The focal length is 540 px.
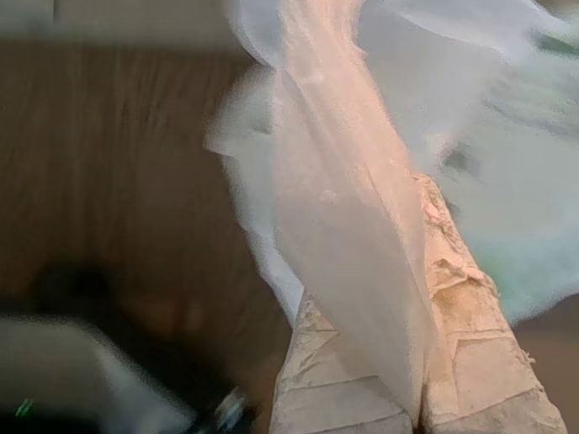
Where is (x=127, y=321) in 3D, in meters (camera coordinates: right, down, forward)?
(-0.180, 0.118, 0.628)

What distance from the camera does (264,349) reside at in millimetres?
813

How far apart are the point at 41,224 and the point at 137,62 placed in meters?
0.279

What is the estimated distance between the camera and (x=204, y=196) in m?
0.796

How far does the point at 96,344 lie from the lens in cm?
56.0

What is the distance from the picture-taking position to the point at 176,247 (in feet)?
2.662

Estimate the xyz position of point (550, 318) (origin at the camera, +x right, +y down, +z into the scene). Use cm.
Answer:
(37.5, 14.6, 74.8)

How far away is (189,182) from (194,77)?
5.80 inches

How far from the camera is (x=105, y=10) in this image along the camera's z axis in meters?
0.784

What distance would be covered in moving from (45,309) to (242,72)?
1.296ft

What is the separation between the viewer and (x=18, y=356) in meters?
0.573

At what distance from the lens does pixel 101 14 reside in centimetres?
78.6

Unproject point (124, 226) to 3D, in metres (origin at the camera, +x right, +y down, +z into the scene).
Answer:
(-0.239, 0.014, 0.820)

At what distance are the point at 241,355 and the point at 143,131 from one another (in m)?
0.357

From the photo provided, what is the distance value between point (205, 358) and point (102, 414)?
26.3cm

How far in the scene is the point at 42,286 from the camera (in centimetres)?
71.6

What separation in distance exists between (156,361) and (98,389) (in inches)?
2.47

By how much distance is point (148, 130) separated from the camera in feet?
2.611
